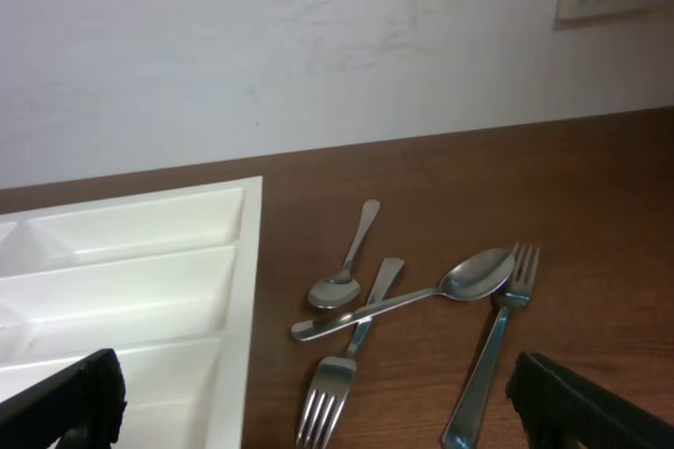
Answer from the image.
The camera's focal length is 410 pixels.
In this shot, the vertical image direction of the spoon at x=476, y=278 with respect to the fork at x=335, y=374 is up.
Which way the spoon at x=476, y=278 moves to reach the fork at x=335, y=374, left or right in the image: left.
